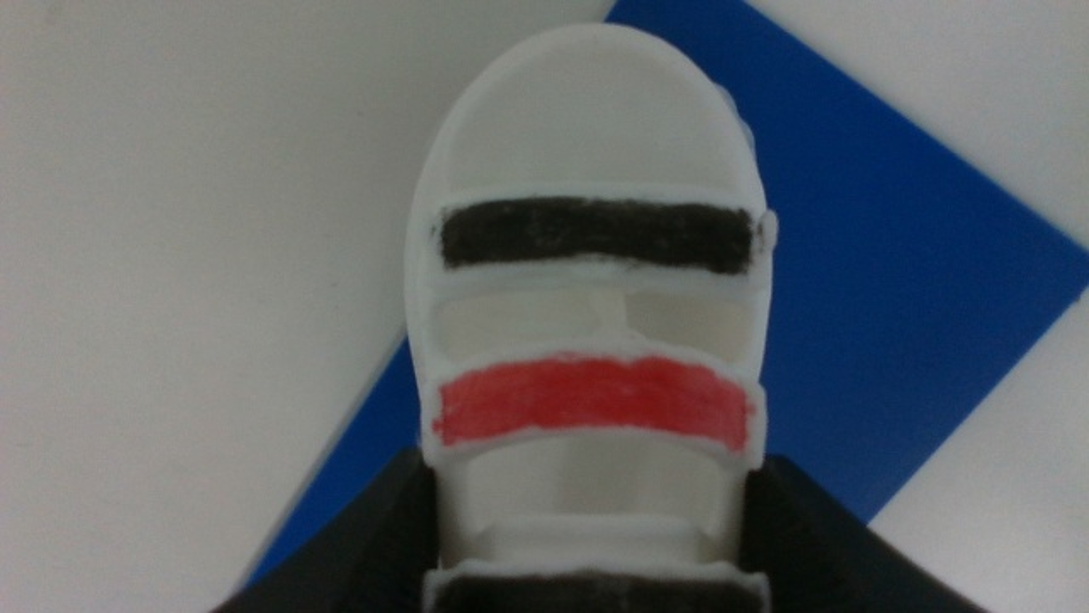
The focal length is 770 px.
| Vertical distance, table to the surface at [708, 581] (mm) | 71 |
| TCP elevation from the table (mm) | 41 |
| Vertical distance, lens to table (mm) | 146 |
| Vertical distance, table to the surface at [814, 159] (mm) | 0 |
